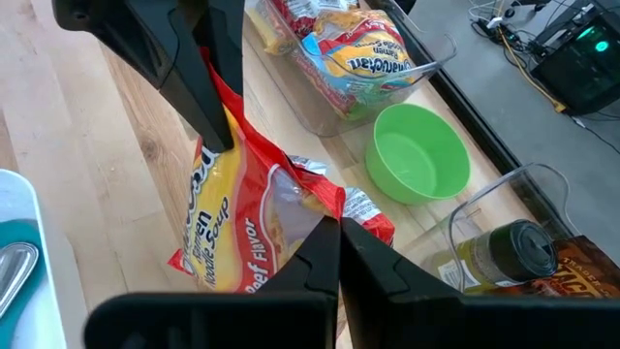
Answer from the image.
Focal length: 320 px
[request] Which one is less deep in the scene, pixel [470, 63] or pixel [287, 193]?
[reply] pixel [287, 193]
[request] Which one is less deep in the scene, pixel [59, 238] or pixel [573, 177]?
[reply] pixel [59, 238]
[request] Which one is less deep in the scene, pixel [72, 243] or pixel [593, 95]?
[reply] pixel [72, 243]
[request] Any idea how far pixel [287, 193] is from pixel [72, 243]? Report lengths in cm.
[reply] 22 cm
